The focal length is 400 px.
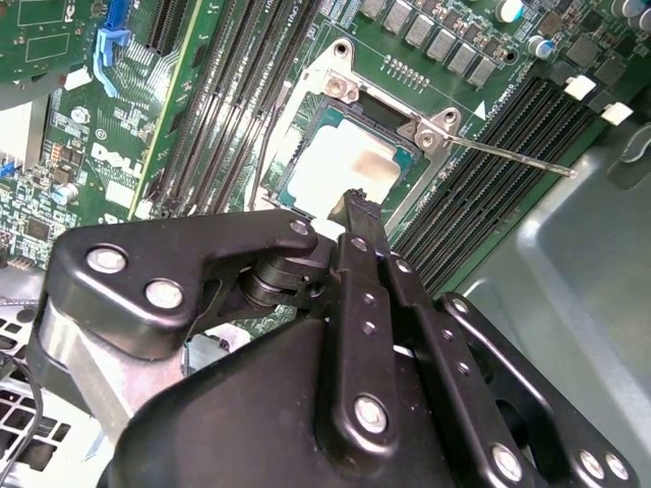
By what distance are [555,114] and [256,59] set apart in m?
0.130

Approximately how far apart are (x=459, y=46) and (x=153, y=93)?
13.2cm

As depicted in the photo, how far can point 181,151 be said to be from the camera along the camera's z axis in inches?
7.39

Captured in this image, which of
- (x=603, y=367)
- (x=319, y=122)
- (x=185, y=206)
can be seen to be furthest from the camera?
(x=185, y=206)

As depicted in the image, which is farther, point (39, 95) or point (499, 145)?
point (499, 145)

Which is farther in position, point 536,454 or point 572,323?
point 572,323

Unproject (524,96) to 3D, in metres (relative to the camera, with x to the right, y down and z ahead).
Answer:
(0.084, -0.061, 0.168)

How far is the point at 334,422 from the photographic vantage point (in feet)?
0.193

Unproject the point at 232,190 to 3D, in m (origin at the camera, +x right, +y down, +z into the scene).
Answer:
(-0.046, -0.025, 0.201)

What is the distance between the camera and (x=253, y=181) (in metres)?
0.197

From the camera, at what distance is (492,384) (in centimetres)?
10.5

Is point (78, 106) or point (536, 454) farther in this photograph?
point (78, 106)

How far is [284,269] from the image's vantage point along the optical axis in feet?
0.349

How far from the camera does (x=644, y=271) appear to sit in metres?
0.140

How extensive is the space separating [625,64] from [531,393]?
14.7 cm

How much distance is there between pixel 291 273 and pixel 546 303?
122 mm

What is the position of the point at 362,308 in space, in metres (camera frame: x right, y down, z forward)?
(0.008, 0.015, 0.087)

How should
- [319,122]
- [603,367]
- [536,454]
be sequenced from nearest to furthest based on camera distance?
[536,454]
[603,367]
[319,122]

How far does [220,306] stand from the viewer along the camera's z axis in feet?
0.332

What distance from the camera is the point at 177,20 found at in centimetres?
15.9

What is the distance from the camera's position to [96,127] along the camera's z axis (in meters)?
0.189

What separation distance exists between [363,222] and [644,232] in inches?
4.11

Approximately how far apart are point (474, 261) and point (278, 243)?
14.8cm
